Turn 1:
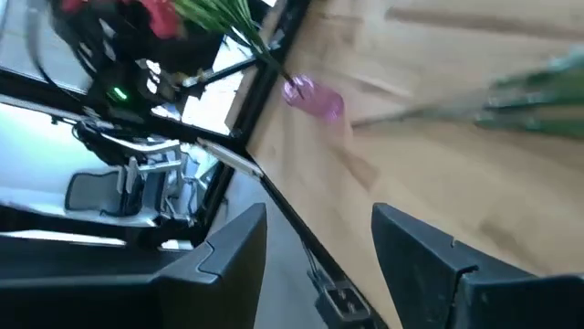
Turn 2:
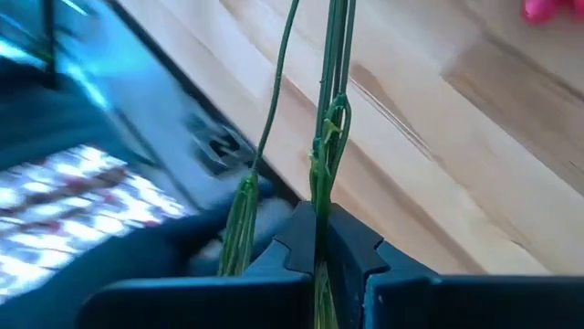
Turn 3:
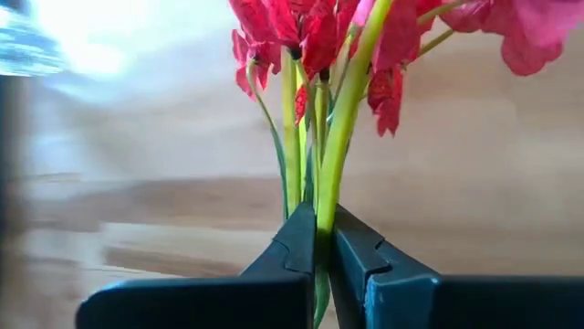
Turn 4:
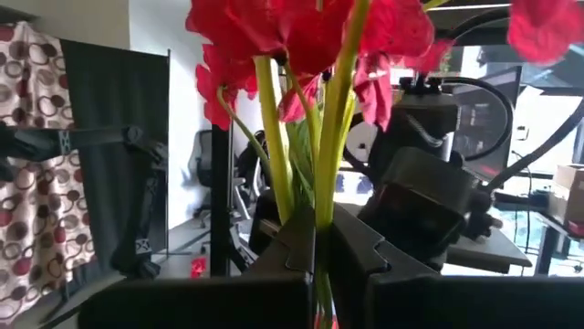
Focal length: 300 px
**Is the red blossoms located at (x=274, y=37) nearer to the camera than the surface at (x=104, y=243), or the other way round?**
the red blossoms located at (x=274, y=37)

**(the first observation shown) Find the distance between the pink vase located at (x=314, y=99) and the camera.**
456 millimetres

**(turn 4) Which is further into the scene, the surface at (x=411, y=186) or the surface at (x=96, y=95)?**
the surface at (x=96, y=95)

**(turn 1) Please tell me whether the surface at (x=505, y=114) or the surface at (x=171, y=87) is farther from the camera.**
the surface at (x=171, y=87)

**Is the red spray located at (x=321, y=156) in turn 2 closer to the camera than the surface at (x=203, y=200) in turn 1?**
yep

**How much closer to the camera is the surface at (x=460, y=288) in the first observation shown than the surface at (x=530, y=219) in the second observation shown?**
156 millimetres

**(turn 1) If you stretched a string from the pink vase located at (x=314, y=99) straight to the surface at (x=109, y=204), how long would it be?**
3394 millimetres

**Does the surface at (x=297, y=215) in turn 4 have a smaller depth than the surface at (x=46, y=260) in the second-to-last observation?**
yep

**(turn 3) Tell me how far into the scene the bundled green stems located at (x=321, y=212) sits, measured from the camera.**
91 millimetres

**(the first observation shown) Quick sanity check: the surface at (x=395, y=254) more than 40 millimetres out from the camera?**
yep

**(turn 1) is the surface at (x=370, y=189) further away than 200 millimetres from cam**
yep

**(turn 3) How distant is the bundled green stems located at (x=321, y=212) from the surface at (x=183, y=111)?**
224 millimetres

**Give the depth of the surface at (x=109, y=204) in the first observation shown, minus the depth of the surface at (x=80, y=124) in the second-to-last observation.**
2789 millimetres

